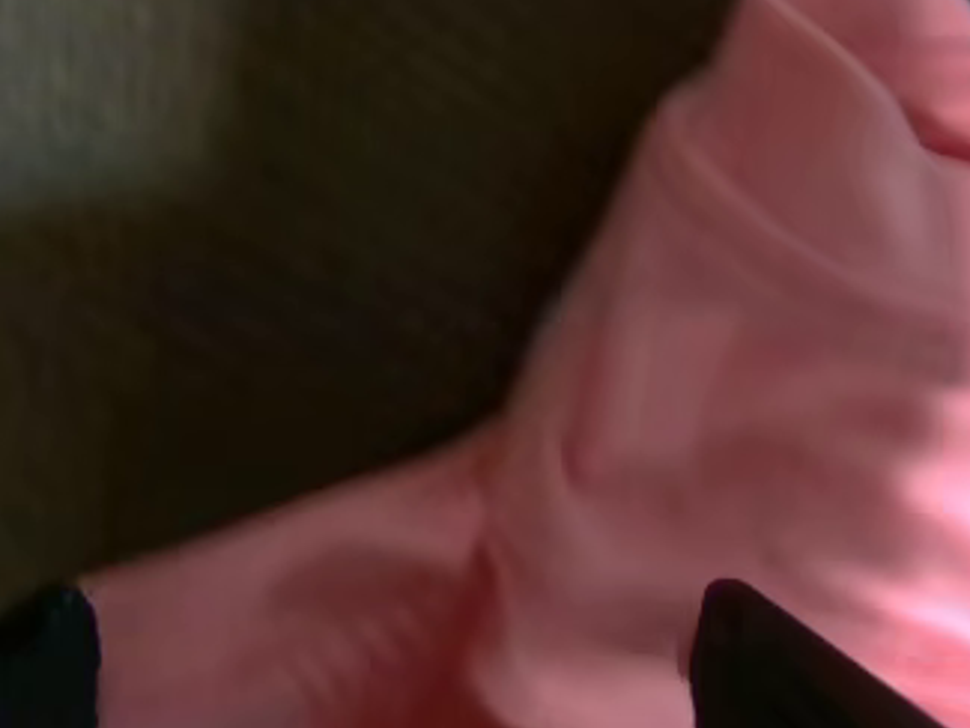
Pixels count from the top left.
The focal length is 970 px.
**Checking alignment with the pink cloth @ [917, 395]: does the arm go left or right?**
right

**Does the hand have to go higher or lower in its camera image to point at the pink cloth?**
up

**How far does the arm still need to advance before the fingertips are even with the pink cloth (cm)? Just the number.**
2.4

